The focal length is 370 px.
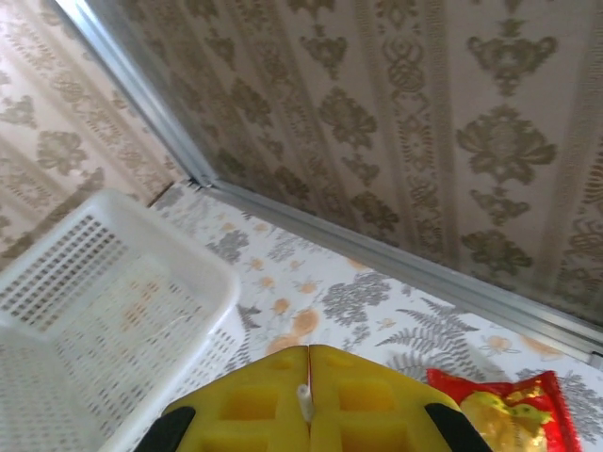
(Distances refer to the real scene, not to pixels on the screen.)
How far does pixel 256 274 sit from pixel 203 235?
0.132 meters

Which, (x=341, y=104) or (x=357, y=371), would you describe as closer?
(x=357, y=371)

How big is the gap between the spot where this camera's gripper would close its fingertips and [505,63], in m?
0.219

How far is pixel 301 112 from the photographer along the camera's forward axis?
0.384 meters

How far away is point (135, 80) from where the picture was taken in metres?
0.558

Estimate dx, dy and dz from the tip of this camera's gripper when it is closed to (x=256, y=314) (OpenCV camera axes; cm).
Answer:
(-5.8, 7.1, 34.5)

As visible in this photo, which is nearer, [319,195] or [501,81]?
[501,81]

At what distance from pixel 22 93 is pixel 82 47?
10.4 centimetres

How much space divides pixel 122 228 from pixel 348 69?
42.0cm

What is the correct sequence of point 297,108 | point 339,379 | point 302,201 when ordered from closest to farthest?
point 339,379
point 297,108
point 302,201

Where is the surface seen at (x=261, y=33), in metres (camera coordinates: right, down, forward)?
(-0.039, -0.174, 0.330)

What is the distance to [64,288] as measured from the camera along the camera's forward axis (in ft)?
1.735

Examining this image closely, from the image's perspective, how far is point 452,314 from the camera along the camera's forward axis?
0.361 metres

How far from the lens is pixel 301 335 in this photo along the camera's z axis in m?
0.402

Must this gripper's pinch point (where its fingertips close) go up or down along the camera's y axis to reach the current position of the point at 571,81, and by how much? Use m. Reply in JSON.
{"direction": "up", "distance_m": 0.117}

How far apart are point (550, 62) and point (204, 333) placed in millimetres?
310

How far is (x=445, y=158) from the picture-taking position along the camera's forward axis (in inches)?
12.15

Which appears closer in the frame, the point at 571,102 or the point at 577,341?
the point at 571,102

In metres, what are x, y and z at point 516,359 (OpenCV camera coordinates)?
(0.186, 0.117, 0.318)

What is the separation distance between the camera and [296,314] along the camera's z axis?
1.378ft

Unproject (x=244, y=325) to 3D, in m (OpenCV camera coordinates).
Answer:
(-0.071, 0.118, 0.434)

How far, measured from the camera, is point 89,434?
1.320 ft

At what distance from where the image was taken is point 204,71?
0.440 metres

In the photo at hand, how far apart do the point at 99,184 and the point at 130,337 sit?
0.884ft

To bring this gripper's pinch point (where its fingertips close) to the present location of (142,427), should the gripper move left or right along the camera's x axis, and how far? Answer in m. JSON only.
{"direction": "left", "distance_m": 0.130}

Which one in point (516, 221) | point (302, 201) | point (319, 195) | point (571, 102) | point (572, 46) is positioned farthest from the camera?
point (302, 201)

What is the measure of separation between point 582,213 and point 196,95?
0.457m
